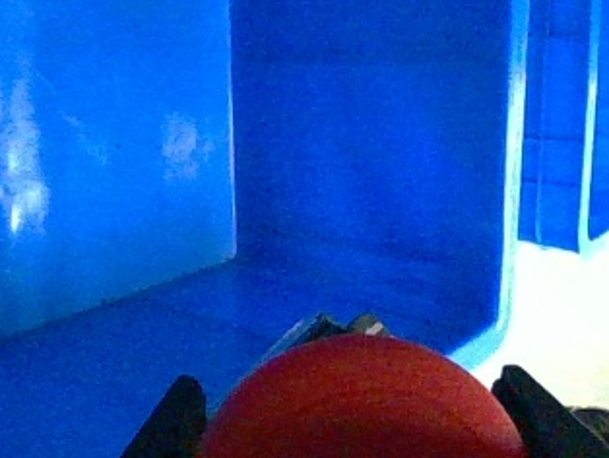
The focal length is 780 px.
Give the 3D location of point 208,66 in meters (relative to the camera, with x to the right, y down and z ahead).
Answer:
(-0.055, -0.092, 0.439)

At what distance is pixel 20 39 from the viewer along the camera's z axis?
1.142 feet

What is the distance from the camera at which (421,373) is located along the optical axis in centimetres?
8.4

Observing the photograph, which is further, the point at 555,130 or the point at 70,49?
the point at 555,130

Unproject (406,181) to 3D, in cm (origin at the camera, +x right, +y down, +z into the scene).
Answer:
(5.1, -2.4, 39.9)

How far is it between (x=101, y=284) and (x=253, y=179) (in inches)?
4.49

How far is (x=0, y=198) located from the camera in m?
0.348

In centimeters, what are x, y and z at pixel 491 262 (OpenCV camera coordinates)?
(9.0, 1.6, 37.8)

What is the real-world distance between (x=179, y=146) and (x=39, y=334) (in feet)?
0.421

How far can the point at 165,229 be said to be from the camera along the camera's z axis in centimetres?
42.4

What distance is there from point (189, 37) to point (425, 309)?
19.4cm

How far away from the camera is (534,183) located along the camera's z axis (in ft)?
1.759

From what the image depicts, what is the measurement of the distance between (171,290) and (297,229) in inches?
3.19

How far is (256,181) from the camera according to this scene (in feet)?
1.506

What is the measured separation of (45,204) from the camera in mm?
367

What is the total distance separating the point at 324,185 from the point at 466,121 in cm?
9.2

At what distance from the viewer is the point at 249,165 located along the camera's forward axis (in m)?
0.460

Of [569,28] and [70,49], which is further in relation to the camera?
[569,28]

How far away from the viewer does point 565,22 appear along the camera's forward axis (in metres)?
0.506

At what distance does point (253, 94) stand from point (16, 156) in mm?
149
